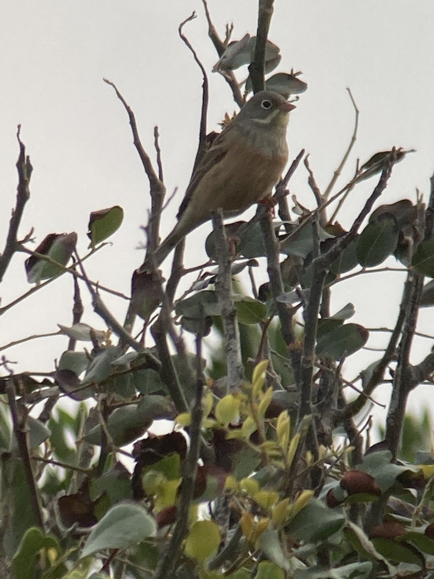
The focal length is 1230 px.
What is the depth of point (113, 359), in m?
0.80
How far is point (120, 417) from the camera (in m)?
0.80
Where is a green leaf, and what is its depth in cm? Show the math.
Position in the image: (133, 420)
Opposite edges: (88, 442), (171, 402)
Size in pixels = sqrt((171 - 88)^2 + (442 - 402)^2) = 92 px
Real size ≈ 6.0 cm
Distance from the camera = focal length * real size / size in pixels = 1230 * 6.0 / 92 = 80.2 cm
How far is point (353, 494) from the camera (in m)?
0.70
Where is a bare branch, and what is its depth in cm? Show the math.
Position in the image: (227, 303)
Opposite edges: (217, 211), (236, 388)
Size in pixels = sqrt((236 - 217)^2 + (388 - 211)^2) = 178 px
Real size ≈ 11.9 cm
Distance from the camera = focal length * real size / size in pixels = 1230 * 11.9 / 178 = 82.2 cm
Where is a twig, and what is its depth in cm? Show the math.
Position in the image: (404, 365)
Opposite edges: (393, 459), (416, 271)
Size in pixels = sqrt((416 - 393)^2 + (459 - 271)^2) = 189 px
Real size ≈ 12.5 cm
Distance from the camera = focal length * real size / size in pixels = 1230 * 12.5 / 189 = 81.3 cm
